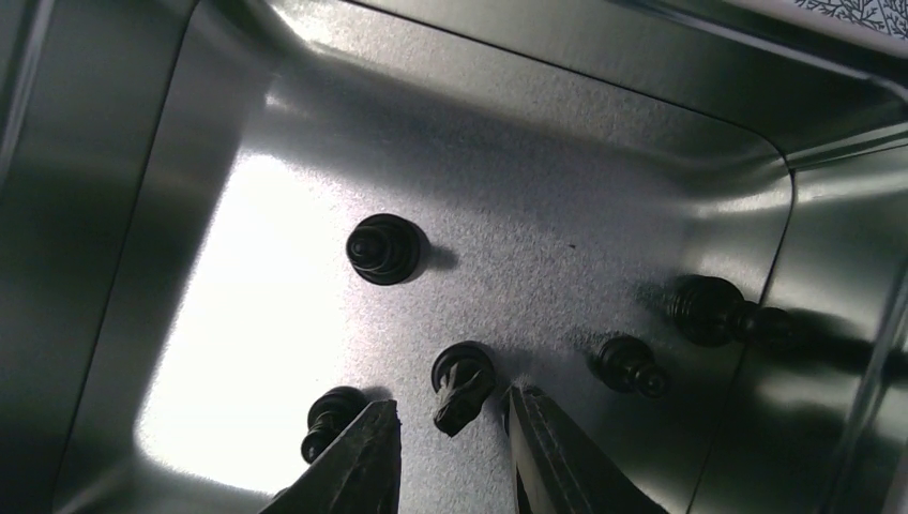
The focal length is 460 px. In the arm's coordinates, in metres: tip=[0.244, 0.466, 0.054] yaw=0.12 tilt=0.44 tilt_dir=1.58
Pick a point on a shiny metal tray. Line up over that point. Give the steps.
Shiny metal tray: pixel (129, 214)
Spot straight below the gripper: (462, 398)
Offset right in the image ≈ -0.094 m
Offset up in the image ≈ 0.048 m
Image right, in the arm's axes = (cos(yaw), sin(yaw)) = (cos(0.12), sin(0.12)) = (0.993, 0.120)
Image up, in the arm's axes = (-sin(yaw), cos(yaw)) = (-0.120, 0.993)
Move = offset right × image right + offset up × image up = -0.094 × (0.993, 0.120) + 0.048 × (-0.120, 0.993) = (-0.099, 0.036) m
New position = tip + move = (0.244, 0.466) + (-0.099, 0.036) = (0.145, 0.502) m
Distance to move = √((-0.099)² + 0.036²) = 0.105 m
Lined up to begin with (within 0.02 m)? 0.105 ≥ 0.02, so no
